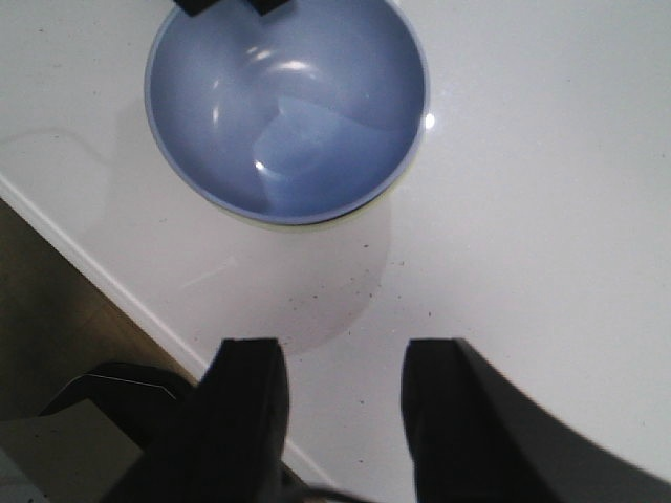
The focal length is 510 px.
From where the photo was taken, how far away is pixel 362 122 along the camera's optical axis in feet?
1.011

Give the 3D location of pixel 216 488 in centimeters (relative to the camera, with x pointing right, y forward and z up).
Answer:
(-1.6, 7.3, -3.5)

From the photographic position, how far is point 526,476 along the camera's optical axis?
71 mm

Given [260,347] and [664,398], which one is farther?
[664,398]

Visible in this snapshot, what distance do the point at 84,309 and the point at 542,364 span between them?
840 millimetres

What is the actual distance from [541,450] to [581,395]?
23.7 cm

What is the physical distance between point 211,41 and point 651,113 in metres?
0.279

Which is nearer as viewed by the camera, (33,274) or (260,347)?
(260,347)

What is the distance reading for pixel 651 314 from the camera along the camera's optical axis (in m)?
0.294

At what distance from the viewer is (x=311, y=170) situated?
31.0 cm

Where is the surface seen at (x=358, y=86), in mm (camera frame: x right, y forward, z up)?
(15, 308, 91)

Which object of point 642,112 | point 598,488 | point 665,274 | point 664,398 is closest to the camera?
point 598,488

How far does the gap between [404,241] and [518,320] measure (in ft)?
0.255

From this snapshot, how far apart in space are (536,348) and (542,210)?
84 mm

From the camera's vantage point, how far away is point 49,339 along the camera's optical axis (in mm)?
896

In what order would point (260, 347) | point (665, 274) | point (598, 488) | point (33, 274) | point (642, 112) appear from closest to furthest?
point (598, 488)
point (260, 347)
point (665, 274)
point (642, 112)
point (33, 274)

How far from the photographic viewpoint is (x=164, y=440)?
8.3cm

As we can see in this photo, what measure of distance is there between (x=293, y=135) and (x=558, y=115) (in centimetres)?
17.2

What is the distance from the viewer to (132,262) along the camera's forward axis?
30.2 cm

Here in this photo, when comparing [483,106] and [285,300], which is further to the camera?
[483,106]

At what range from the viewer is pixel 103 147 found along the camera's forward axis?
0.326 meters

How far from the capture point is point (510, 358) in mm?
286

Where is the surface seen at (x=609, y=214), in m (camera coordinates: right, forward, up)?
(0.167, 0.314, 0.015)
